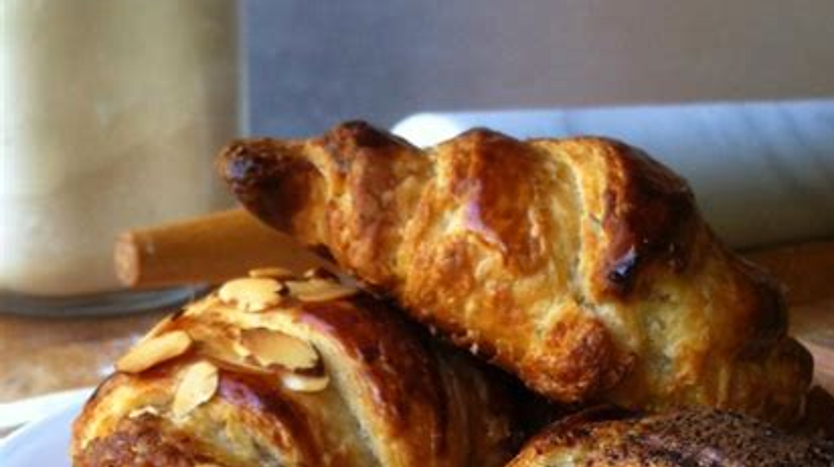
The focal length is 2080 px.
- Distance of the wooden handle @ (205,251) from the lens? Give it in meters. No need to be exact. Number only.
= 0.67
